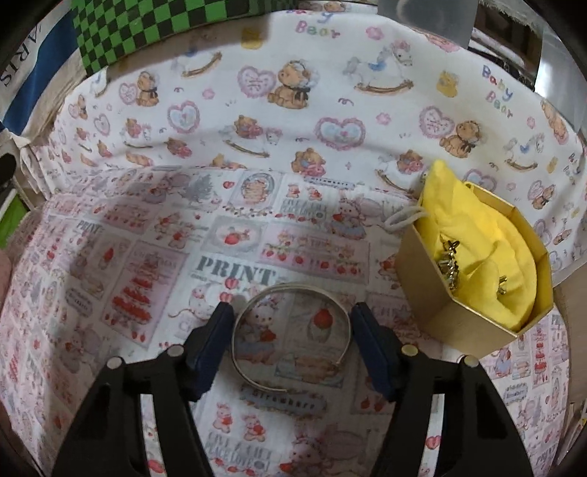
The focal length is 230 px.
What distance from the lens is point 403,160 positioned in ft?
0.520

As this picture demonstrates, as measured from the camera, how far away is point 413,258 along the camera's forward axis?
0.115 m

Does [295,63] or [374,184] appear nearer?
[295,63]

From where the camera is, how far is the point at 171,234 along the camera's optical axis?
0.519 feet

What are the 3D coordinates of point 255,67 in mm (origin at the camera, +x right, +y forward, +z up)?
(-26, 122, 118)

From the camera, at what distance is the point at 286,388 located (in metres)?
0.096

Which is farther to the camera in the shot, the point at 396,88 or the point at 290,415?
the point at 396,88

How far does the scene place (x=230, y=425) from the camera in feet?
0.269

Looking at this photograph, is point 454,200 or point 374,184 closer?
point 454,200

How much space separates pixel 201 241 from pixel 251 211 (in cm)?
4.4

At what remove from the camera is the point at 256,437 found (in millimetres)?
78

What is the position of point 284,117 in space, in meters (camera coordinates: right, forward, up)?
(-0.007, 0.151, 0.090)

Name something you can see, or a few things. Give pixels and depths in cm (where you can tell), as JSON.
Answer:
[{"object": "printed tablecloth", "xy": [205, 234], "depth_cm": 15.8}, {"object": "silver bangle", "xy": [290, 331]}, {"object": "gold box", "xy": [438, 293], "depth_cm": 9.3}]

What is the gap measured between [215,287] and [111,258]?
0.339 ft

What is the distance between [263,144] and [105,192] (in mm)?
203

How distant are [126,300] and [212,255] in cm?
7.4

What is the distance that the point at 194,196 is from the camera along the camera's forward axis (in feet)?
0.600

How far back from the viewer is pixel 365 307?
103 mm
